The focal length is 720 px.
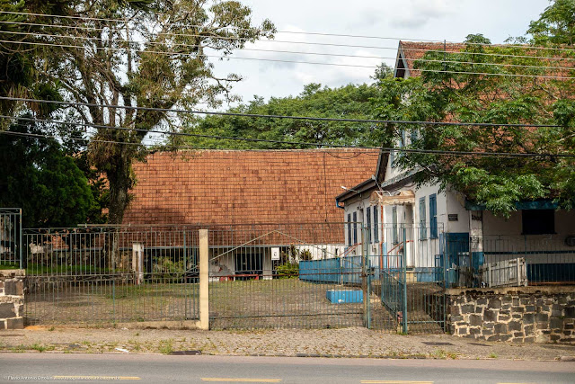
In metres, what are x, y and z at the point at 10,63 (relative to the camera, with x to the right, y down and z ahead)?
(-7.72, -3.58, 20.17)

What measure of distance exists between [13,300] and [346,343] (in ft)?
25.9

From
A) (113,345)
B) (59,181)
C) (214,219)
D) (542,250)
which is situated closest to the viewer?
(113,345)

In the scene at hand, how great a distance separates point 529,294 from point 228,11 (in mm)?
15308

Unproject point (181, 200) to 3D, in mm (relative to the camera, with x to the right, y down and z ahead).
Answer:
(-5453, 464, 37406)

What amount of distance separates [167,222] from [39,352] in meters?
22.3

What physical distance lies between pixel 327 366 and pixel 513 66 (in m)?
11.0

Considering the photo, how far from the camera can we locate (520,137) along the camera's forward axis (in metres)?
19.6

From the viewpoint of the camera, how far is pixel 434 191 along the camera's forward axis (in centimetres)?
2405

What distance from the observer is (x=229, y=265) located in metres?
34.5

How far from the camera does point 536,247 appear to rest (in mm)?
21391

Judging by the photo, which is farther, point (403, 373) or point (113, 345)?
point (113, 345)

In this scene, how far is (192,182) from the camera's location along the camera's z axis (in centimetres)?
3834

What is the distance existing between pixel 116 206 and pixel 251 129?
25.1m

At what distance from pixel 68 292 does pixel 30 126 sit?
620 centimetres

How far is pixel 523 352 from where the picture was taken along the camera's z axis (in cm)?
1678

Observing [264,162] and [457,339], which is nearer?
[457,339]

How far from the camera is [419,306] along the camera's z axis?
20.0 meters

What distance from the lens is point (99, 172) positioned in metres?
33.2

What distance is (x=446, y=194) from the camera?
874 inches

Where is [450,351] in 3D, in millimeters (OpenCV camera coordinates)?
(3592, 3503, 15953)

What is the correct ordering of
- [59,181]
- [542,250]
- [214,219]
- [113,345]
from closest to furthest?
[113,345]
[542,250]
[59,181]
[214,219]

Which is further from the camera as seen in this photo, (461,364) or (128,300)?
(128,300)
